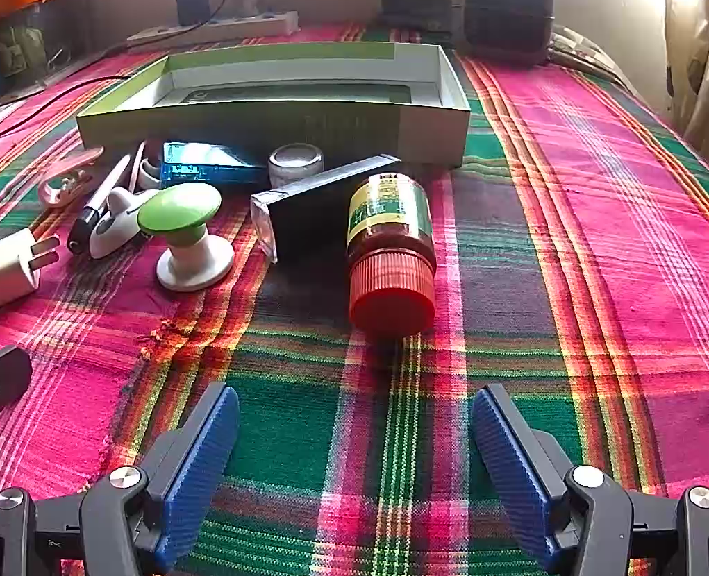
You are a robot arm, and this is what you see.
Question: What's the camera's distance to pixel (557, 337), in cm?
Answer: 14.4cm

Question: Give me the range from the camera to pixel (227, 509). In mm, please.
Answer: 101mm

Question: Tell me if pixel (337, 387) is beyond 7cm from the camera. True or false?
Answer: True

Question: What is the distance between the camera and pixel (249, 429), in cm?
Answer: 11.9cm

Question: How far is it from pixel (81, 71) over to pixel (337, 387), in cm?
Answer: 62.4cm

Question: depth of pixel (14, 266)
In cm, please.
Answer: 14.4cm

